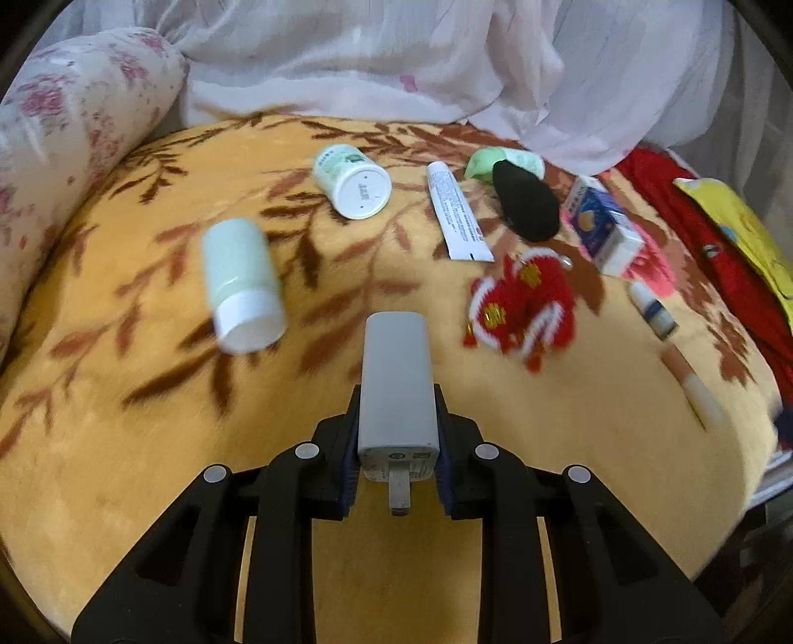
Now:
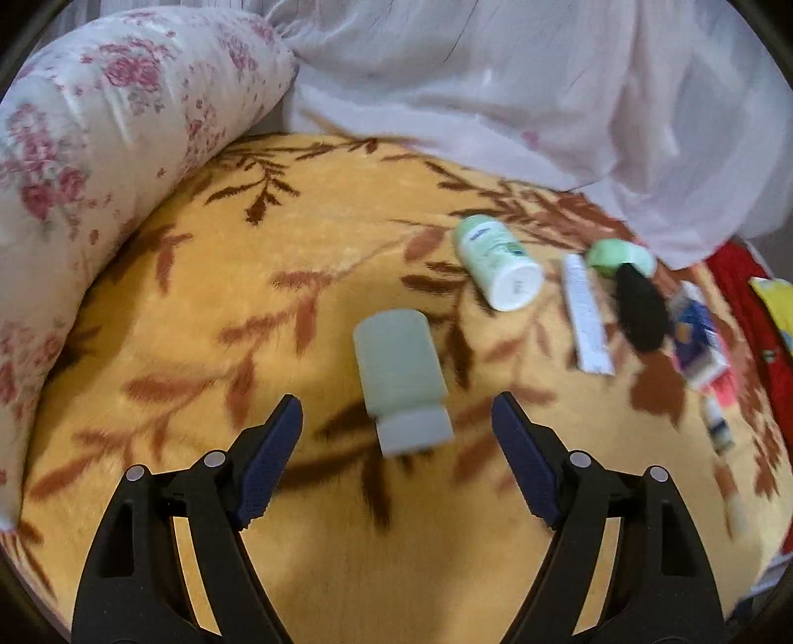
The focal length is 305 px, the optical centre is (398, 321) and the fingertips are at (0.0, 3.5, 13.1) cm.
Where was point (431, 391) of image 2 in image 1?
[252, 275]
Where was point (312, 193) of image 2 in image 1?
[198, 169]
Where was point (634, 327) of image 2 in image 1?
[516, 218]
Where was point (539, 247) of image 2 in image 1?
[411, 168]
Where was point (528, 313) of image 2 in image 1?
[386, 217]
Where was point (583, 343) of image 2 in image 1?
[450, 233]
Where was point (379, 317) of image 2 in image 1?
[214, 228]
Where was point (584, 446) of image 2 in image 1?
[459, 327]
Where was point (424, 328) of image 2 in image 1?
[252, 228]
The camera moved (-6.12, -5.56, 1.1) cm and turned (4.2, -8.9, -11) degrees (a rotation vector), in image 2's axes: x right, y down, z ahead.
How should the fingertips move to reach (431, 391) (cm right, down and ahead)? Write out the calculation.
In image 1: (252, 275)
Lens distortion: too large to triangulate
Depth ≈ 13.9 cm
Right of the camera = (x − centre x) × depth / focal length = (431 − 398) × 13.9 / 305 = 1.5 cm
Down from the camera = (y − centre y) × depth / focal length = (391 − 321) × 13.9 / 305 = 3.2 cm
Offset = (right, down, depth) − fingertips = (1.5, 3.2, 13.9) − (0.0, 3.5, 13.1) = (1.5, -0.3, 0.8) cm
If I closed now, would that point be between the fingertips? maybe
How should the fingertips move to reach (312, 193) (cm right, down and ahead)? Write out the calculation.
In image 1: (198, 169)
Lens distortion: too large to triangulate
Depth ≈ 29.9 cm
Right of the camera ≈ -9.2 cm
Down from the camera ≈ -13.8 cm
Offset = (right, down, depth) − fingertips = (-9.2, -13.8, 29.9) − (0.0, 3.5, 13.1) = (-9.2, -17.3, 16.8) cm
If I closed now, would that point be between the fingertips? no
